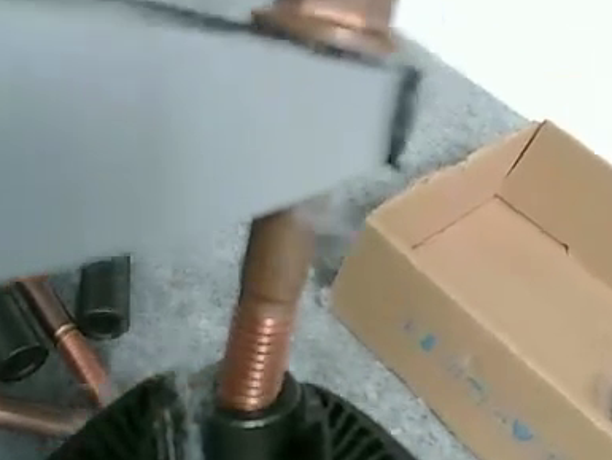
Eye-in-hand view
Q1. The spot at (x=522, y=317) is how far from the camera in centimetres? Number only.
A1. 35.9

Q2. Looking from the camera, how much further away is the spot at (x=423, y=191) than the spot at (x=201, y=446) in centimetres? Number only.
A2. 20.7

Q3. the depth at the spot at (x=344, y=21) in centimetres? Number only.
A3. 9.4

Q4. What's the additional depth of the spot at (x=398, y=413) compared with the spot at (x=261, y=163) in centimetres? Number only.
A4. 20.2

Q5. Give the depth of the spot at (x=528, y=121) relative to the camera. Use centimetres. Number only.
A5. 50.5

